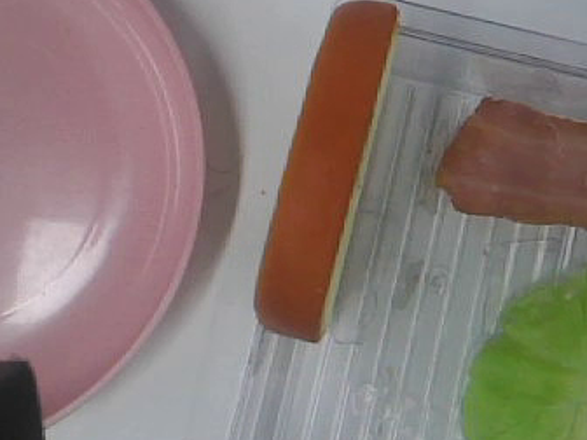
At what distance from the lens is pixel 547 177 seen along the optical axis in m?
0.344

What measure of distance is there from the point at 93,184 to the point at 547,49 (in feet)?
0.601

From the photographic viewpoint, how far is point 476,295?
352mm

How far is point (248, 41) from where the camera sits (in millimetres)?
360

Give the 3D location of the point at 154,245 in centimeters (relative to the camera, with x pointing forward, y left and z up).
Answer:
(34.0, 5.3, -1.0)

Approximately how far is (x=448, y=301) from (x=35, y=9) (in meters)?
0.202

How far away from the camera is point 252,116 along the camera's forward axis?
0.358 metres

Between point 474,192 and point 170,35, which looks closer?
point 170,35

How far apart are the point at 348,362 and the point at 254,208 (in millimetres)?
72

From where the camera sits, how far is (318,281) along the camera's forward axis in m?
0.223

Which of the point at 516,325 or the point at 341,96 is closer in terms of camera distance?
the point at 341,96

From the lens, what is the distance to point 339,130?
22.1cm

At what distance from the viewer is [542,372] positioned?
0.331m

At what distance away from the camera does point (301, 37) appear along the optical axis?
360 millimetres

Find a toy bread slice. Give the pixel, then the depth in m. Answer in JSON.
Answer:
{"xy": [324, 170], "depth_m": 0.220}

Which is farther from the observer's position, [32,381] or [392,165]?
[392,165]

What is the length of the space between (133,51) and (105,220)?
6.7 cm

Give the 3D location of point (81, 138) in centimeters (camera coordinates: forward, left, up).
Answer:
(35.3, 8.4, 3.2)

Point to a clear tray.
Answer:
(385,397)
